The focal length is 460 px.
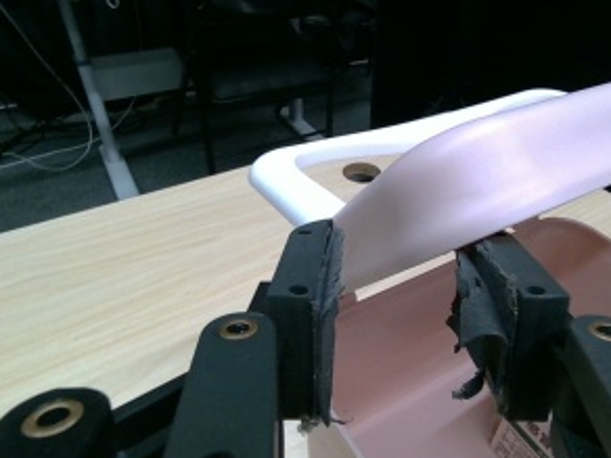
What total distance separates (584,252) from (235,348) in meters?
0.30

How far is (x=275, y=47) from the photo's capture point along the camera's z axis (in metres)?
1.46

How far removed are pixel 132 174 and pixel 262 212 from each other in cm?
131.0

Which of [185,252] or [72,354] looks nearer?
[72,354]

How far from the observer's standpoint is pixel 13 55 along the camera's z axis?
1653 mm

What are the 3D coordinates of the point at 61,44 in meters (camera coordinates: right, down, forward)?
(-0.803, -0.613, 1.621)

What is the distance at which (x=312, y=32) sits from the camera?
154.2 cm

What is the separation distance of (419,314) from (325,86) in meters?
1.21

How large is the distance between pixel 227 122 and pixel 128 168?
1.555 feet

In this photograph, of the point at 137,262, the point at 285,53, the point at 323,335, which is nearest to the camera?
the point at 323,335

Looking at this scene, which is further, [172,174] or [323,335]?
[172,174]

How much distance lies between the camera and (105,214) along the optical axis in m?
0.51

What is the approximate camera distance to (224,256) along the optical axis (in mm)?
455

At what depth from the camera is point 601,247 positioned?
0.27m

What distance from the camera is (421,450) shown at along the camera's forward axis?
0.960ft

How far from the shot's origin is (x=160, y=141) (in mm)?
1870

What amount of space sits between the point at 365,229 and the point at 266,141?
180.4 centimetres

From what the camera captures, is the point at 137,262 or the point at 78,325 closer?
the point at 78,325

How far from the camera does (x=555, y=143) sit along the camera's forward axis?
8.8cm

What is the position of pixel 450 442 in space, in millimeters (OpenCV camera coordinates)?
(99, 145, 296)

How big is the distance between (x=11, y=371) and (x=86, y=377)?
0.06 meters

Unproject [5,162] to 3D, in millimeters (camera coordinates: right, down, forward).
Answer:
(-1058, -237, 1749)

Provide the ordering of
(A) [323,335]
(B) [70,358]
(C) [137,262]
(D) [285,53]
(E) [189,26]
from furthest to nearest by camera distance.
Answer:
1. (D) [285,53]
2. (E) [189,26]
3. (C) [137,262]
4. (B) [70,358]
5. (A) [323,335]
